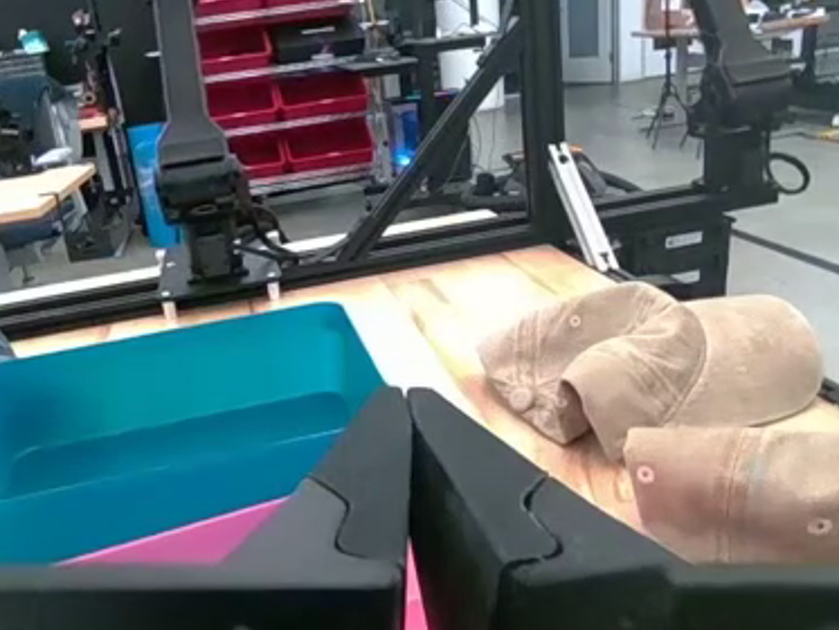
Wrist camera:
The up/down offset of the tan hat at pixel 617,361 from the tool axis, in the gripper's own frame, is 11.3 centimetres down.
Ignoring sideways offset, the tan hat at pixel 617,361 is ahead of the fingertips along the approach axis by 26.9 centimetres.
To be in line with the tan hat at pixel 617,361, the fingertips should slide 14.1 centimetres to the right.
